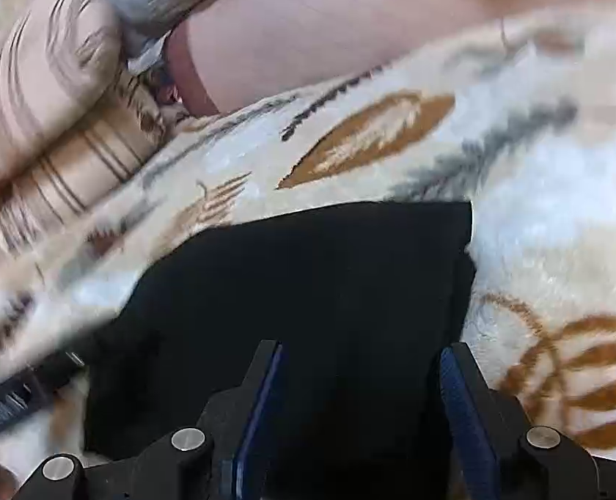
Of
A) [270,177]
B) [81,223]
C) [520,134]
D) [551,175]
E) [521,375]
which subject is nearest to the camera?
[521,375]

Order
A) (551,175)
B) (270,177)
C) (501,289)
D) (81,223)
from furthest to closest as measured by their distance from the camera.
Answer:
(81,223) > (270,177) > (551,175) > (501,289)

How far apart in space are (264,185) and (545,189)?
253 mm

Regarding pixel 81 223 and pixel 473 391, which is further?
pixel 81 223

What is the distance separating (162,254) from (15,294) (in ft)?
0.87

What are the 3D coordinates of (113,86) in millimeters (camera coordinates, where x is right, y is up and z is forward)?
(-288, 231, 582)

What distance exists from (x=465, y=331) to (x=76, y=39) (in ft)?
1.85

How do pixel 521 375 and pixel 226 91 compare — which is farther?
pixel 226 91

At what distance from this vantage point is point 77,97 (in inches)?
19.24

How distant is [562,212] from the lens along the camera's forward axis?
0.20 metres

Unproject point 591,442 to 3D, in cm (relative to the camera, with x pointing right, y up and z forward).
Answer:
(9.8, -7.0, 12.6)

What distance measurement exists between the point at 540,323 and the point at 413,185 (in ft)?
0.55

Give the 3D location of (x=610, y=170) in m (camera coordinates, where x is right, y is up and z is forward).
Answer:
(0.170, 0.045, 0.211)

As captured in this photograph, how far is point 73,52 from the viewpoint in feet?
1.56

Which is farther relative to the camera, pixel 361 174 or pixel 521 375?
pixel 361 174

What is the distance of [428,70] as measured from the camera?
438 mm

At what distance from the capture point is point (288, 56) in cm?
60.8

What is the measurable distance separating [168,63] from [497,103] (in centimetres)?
60.9

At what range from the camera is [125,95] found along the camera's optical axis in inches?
23.19

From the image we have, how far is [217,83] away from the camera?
68.4 cm

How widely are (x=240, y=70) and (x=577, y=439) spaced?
2.164 ft

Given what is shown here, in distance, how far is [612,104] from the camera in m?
0.25

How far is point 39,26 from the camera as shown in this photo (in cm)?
52.1
